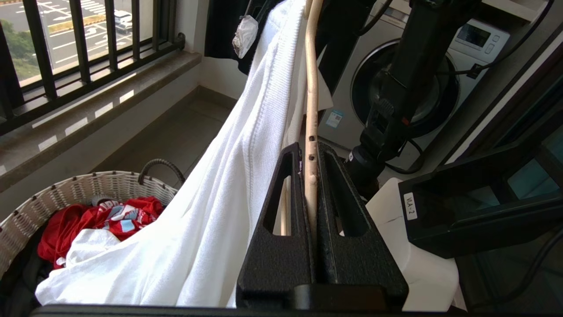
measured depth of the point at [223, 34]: 1042 mm
